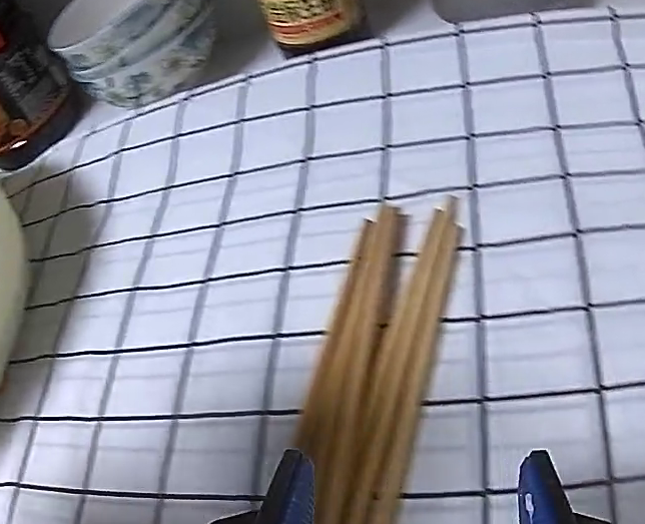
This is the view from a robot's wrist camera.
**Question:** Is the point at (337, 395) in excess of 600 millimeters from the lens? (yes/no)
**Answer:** no

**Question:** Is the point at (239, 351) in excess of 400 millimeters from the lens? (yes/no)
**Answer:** no

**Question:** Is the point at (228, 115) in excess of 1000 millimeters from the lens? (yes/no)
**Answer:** no

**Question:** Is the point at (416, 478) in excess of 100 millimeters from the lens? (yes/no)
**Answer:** yes

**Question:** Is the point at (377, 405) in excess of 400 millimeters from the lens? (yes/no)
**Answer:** no

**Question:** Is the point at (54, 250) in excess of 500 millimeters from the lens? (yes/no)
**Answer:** no

